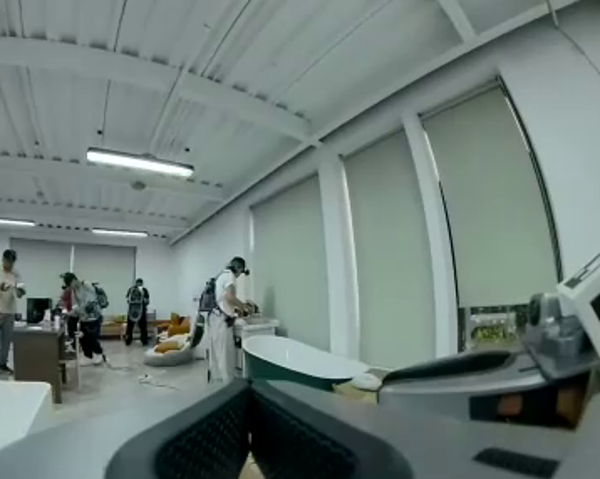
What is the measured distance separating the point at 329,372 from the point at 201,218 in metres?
3.768

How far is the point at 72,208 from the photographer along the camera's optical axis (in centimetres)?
360.0

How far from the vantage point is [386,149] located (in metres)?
2.451

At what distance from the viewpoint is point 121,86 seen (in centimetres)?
166.4

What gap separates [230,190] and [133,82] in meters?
2.444

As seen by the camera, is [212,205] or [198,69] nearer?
[198,69]

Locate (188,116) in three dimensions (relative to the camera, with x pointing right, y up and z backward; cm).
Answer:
(-108.6, 129.5, -229.3)

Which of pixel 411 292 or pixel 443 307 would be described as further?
pixel 411 292

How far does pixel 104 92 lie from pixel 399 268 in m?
3.089

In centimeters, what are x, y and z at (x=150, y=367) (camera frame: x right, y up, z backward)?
(-219.0, -195.4, -306.7)

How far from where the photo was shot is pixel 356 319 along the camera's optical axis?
2446mm

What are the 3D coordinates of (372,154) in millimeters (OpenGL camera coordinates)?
(750, 851, -2551)

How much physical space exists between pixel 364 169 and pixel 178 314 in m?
4.837

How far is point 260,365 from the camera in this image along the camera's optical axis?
6.687 ft

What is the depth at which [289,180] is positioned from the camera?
10.725 feet

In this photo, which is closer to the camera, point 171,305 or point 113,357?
point 113,357

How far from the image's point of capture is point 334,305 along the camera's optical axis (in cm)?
248.1

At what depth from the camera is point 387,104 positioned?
2255 mm

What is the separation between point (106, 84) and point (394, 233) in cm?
288.3

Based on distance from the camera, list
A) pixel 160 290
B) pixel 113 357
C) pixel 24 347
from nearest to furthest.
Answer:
pixel 24 347, pixel 113 357, pixel 160 290

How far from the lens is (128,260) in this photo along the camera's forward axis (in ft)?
14.574

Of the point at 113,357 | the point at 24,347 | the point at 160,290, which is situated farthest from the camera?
the point at 160,290

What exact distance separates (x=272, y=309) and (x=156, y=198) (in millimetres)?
2832
